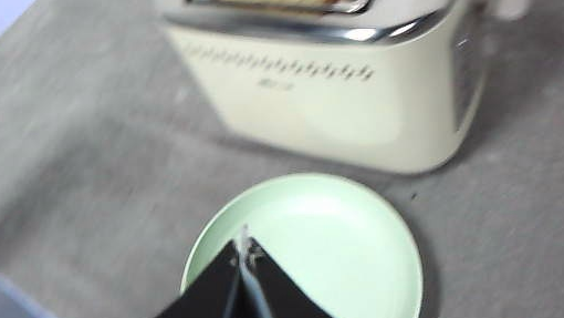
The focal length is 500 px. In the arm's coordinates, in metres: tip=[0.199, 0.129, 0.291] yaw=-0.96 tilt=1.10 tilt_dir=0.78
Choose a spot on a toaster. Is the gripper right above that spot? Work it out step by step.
Toaster: pixel (344, 92)
Spot straight below the gripper: below the image
Gap right in the image ≈ 0.031 m
Gap up in the image ≈ 0.208 m
Image right, in the arm's axes = (cos(yaw), sin(yaw)) = (cos(-0.96), sin(-0.96)) = (0.574, -0.819)
Image up, in the arm's axes = (-sin(yaw), cos(yaw)) = (0.819, 0.574)
Move = gap right × image right + gap up × image up = 0.031 × (0.574, -0.819) + 0.208 × (0.819, 0.574) = (0.188, 0.094) m
Goal = tip + move = (0.199, 0.129) + (0.188, 0.094) = (0.387, 0.223) m
Length of the move = √(0.188² + 0.094²) = 0.210 m
Lined up (within 0.02 m)? 0.210 ≥ 0.02, so no
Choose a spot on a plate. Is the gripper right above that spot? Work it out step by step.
Plate: pixel (344, 258)
Spot straight below the gripper: below the image
Gap right in the image ≈ 0.005 m
Gap up in the image ≈ 0.140 m
Image right, in the arm's axes = (cos(yaw), sin(yaw)) = (cos(-0.96), sin(-0.96)) = (0.574, -0.819)
Image up, in the arm's axes = (-sin(yaw), cos(yaw)) = (0.819, 0.574)
Move = gap right × image right + gap up × image up = 0.005 × (0.574, -0.819) + 0.140 × (0.819, 0.574) = (0.118, 0.076) m
Goal = tip + move = (0.199, 0.129) + (0.118, 0.076) = (0.317, 0.205) m
Length of the move = √(0.118² + 0.076²) = 0.140 m
Lined up (within 0.02 m)? 0.140 ≥ 0.02, so no
